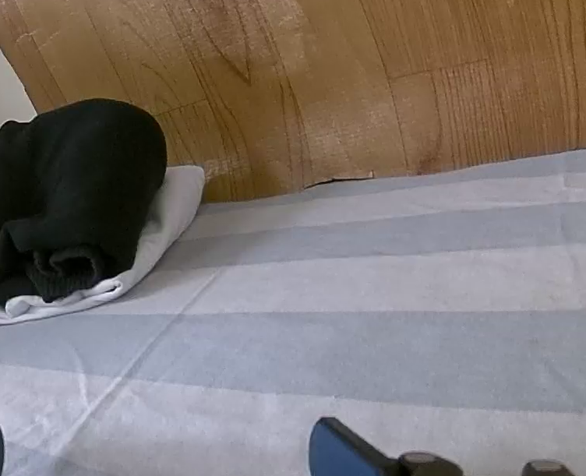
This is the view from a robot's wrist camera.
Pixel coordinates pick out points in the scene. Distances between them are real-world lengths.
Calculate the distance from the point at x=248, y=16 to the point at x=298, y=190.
161 millimetres
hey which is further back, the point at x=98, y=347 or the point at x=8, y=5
The point at x=8, y=5
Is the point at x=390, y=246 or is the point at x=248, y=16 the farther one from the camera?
The point at x=248, y=16
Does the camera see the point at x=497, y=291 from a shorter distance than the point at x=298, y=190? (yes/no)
Yes
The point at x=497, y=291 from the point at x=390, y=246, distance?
91 millimetres
